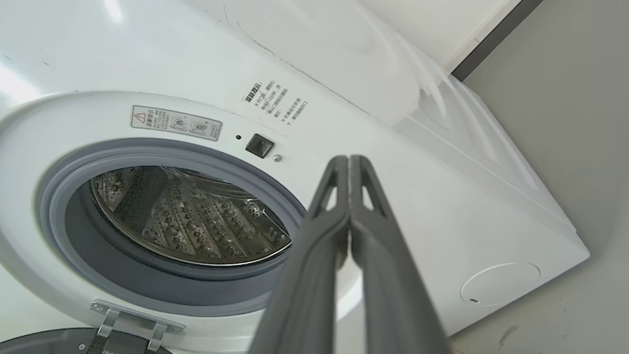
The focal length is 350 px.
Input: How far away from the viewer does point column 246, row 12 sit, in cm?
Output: 30.0 centimetres
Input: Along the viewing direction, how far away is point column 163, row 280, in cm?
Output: 58.8 centimetres
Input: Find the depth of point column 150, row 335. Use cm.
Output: 59.6 centimetres
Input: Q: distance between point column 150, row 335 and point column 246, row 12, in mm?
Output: 539 millimetres
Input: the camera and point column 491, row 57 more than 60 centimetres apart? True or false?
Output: true
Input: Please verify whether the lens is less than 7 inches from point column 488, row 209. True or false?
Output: false
